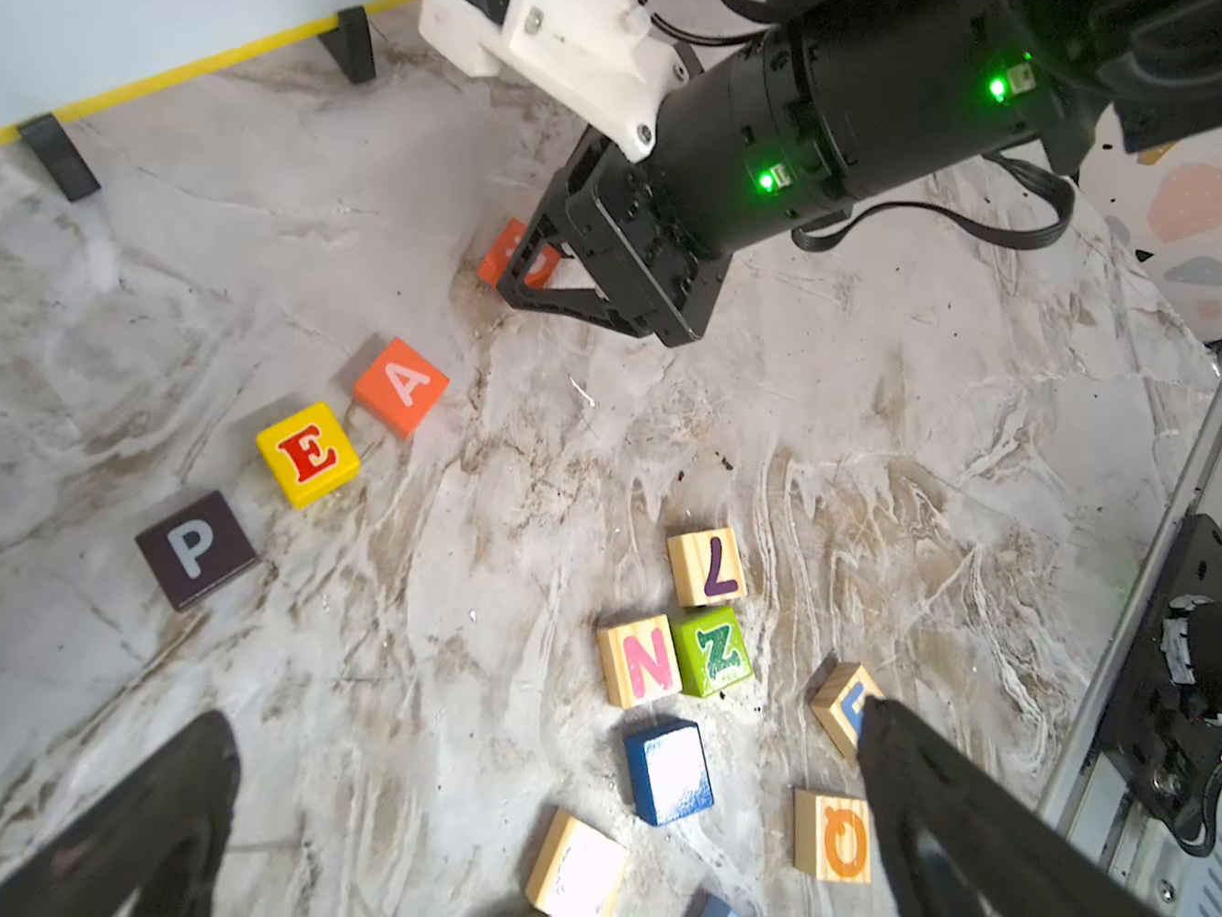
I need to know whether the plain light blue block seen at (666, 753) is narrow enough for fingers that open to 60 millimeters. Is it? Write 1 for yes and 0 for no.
1
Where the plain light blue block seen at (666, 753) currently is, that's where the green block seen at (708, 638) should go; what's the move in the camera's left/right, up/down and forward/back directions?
21 millimeters left, 39 millimeters down, 14 millimeters back
